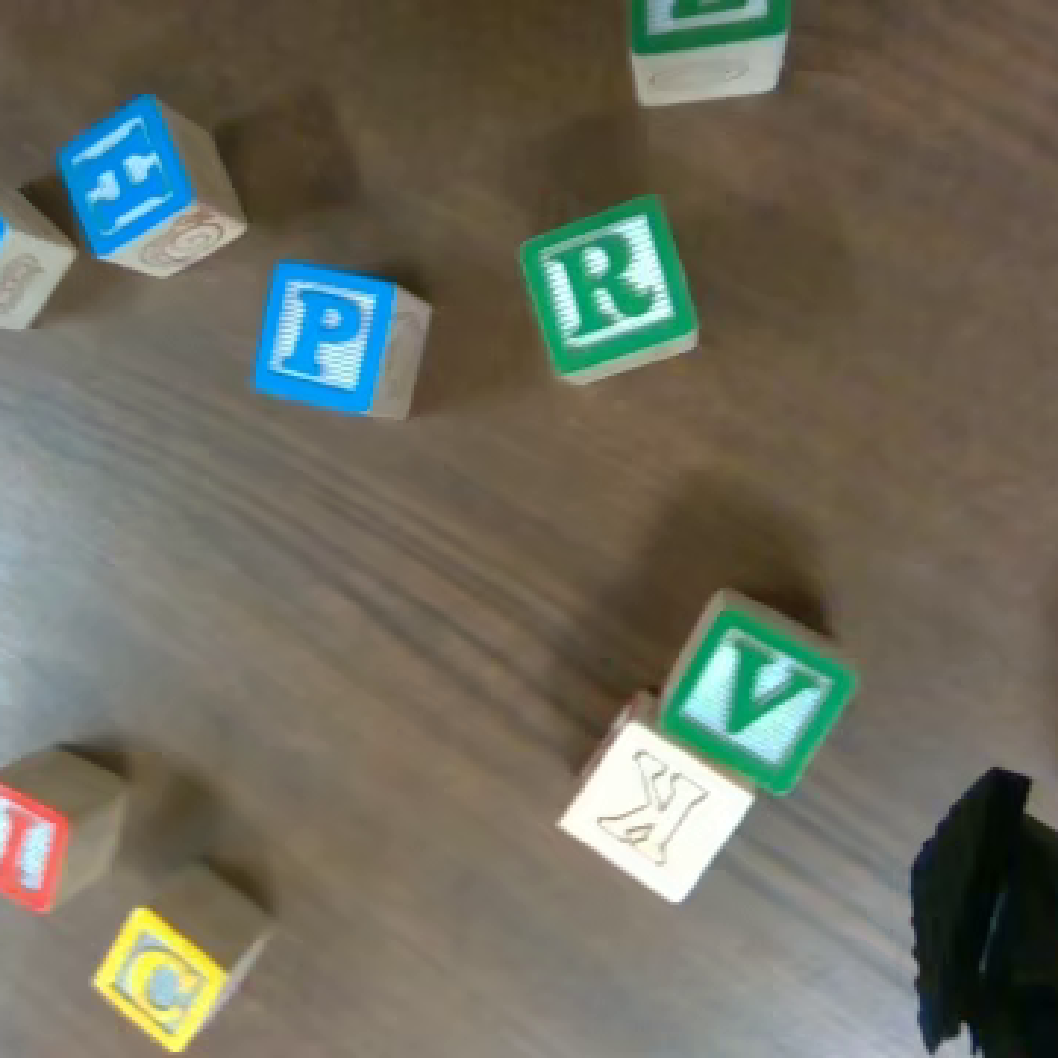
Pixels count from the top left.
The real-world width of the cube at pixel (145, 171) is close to 41 mm.
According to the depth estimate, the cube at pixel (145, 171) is 230 mm from the camera.
